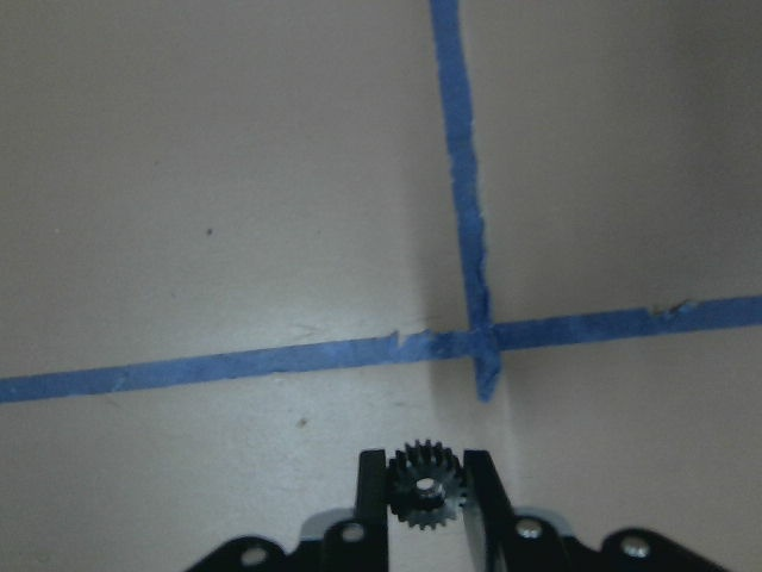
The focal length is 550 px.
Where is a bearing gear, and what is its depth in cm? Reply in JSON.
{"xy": [426, 477], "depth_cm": 14.7}
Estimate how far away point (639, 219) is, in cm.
18.5
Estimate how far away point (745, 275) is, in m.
0.184
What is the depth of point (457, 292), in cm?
19.6
